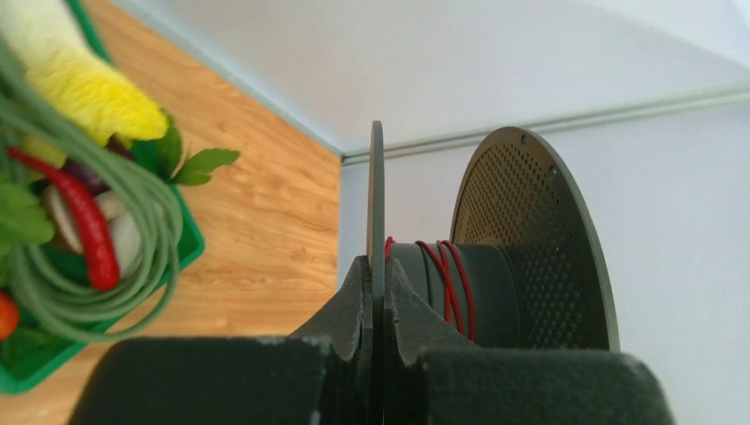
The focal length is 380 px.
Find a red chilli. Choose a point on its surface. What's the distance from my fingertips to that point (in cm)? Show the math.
Where the fingertips would meet: pixel (378, 261), depth ≈ 14.9 cm
Red chilli: pixel (89, 220), depth ≈ 37.6 cm
Forward = object depth − fingertip depth = 37.6 − 14.9 = 22.7 cm
Right of the fingertips ≈ -28.9 cm
Down from the fingertips ≈ -1.3 cm
Total distance = √(forward² + right² + down²) = √(22.7² + (-28.9)² + (-1.3)²) = 36.8 cm
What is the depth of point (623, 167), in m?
0.805
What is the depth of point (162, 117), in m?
0.435
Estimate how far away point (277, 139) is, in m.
0.786
